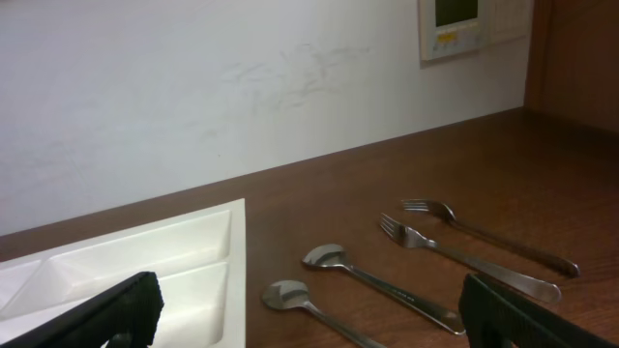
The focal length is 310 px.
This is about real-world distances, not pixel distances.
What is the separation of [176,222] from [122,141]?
0.262 meters

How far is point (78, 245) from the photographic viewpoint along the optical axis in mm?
410

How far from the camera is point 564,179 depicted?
16.50 inches

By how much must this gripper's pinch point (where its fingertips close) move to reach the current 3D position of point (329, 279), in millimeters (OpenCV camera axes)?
(25, 81, 245)

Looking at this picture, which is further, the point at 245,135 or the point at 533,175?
the point at 245,135

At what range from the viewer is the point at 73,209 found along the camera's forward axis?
1.994 ft

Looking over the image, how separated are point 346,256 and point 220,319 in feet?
0.495

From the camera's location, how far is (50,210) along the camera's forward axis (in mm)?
601

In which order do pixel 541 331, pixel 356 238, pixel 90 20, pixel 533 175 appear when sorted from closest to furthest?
pixel 541 331 → pixel 356 238 → pixel 533 175 → pixel 90 20

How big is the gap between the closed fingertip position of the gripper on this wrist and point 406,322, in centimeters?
22.4

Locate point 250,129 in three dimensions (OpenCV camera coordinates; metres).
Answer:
(-0.107, -0.084, 0.603)

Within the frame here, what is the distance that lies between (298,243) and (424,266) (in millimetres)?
156

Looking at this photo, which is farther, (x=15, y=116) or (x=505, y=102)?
(x=505, y=102)

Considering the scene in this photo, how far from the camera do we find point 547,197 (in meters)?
0.391

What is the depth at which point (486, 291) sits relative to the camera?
3.20 inches

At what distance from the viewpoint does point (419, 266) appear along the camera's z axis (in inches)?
13.10

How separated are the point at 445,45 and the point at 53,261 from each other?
2.349 ft

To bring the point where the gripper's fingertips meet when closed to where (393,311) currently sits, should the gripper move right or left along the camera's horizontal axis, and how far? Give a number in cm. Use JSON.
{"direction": "right", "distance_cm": 8.0}

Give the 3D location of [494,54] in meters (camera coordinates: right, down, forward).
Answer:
(0.377, -0.237, 0.624)

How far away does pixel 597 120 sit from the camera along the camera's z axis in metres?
0.532

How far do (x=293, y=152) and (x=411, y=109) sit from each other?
0.257m

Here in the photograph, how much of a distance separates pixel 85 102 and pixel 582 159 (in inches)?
31.21

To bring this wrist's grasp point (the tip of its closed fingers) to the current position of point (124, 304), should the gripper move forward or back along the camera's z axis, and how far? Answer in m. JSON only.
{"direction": "back", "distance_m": 0.017}

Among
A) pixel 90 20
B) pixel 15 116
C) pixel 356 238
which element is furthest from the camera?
pixel 15 116

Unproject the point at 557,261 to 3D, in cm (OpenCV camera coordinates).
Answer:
(24.3, 8.6, 30.1)

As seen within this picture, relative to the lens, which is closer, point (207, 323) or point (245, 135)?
point (207, 323)

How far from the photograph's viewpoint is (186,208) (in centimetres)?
55.7
